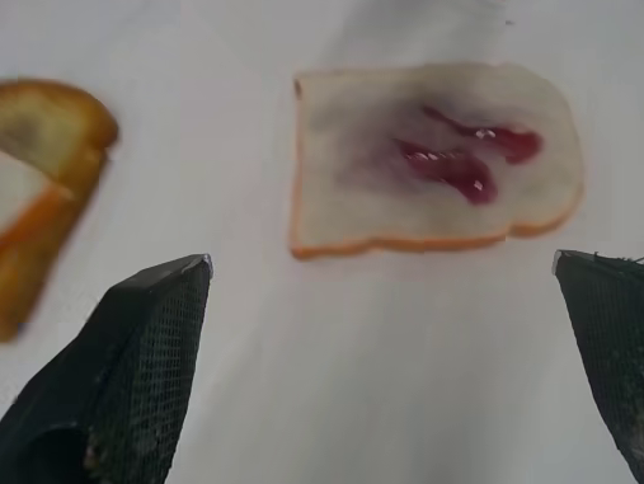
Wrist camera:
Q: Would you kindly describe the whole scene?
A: A slice of white bread with dark red, jam-like smears lies on a pale surface. Part of another bread-like item with a golden-brown edge is visible at the left. Two dark, textured gripper fingers reach in from the lower left and right.
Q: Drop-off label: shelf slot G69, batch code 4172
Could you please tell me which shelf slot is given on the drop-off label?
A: The shelf slot given is G69.
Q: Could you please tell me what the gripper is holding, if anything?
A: Nothing; the gripper is empty.
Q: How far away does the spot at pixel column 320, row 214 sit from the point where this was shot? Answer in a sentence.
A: Along the camera's viewing axis, the spot at pixel column 320, row 214 is 220 millimetres out.
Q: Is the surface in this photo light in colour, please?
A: Yes, the surface is white or pale grey.
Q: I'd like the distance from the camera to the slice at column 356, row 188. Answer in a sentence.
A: From where the picture was taken, the slice at column 356, row 188 is about 223 millimetres away.
